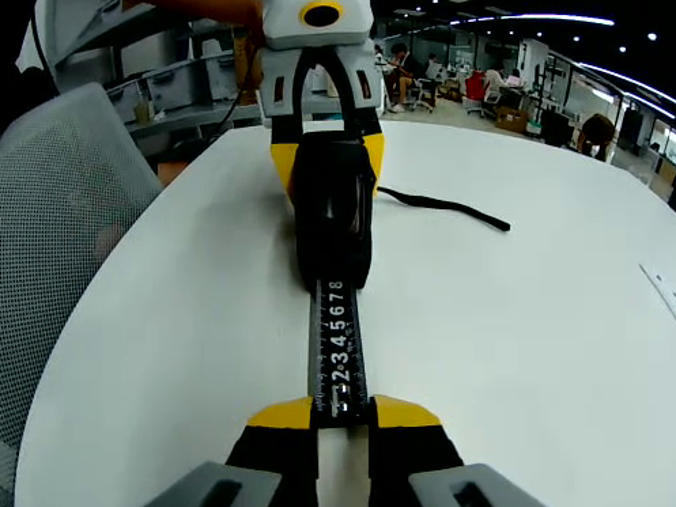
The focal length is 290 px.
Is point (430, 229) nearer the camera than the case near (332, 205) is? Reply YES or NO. NO.
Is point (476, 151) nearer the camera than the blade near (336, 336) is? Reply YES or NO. NO.
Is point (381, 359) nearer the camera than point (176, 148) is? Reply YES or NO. YES.
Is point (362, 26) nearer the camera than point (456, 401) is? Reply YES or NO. NO.
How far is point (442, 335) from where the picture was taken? 15.2cm.
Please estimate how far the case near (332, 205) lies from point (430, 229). 11.1cm.
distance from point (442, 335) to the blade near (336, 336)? 6.1cm.
